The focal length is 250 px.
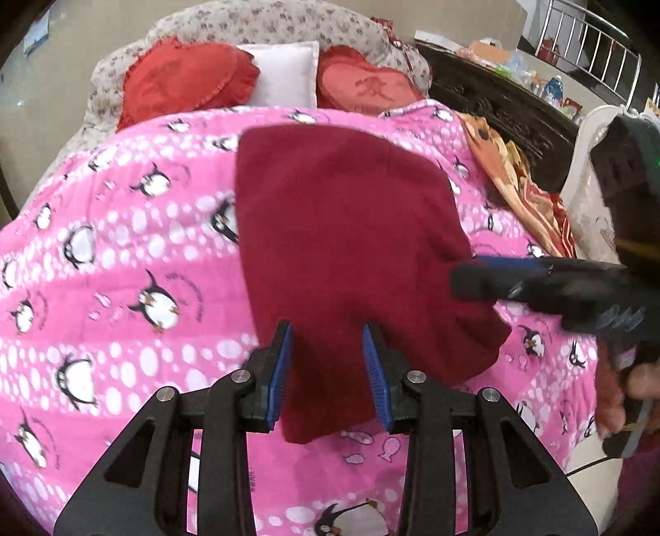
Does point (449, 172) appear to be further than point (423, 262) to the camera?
Yes

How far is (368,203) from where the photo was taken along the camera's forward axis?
0.600 feet

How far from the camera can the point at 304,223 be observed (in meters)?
0.170

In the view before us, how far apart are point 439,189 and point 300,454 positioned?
25.0cm

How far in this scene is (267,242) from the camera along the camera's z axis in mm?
169

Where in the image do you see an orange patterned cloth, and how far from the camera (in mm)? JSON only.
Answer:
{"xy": [520, 177], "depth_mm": 479}

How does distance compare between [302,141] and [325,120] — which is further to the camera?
[325,120]

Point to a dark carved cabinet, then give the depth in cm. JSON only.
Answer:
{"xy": [495, 103], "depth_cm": 73.0}

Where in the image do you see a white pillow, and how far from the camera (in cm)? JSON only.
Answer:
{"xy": [285, 74], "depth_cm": 55.7}

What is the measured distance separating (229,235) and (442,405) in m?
0.215

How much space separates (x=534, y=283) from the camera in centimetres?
8.7

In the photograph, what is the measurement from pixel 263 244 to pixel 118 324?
0.515ft

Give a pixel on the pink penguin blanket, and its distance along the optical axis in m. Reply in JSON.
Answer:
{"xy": [124, 268], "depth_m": 0.187}

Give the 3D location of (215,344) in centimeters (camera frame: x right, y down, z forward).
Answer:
(-8.8, 5.9, 18.1)

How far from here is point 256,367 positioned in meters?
0.086

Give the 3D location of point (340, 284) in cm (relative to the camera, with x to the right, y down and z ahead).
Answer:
(0.8, 0.8, 15.1)

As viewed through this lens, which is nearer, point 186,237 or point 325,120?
point 186,237

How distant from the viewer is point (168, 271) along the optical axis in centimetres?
19.9

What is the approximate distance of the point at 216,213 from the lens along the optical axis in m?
0.220

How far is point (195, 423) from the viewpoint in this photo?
0.062 meters

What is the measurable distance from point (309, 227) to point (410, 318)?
87 mm

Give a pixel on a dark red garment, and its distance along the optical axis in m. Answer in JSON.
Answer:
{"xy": [351, 248], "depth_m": 0.163}
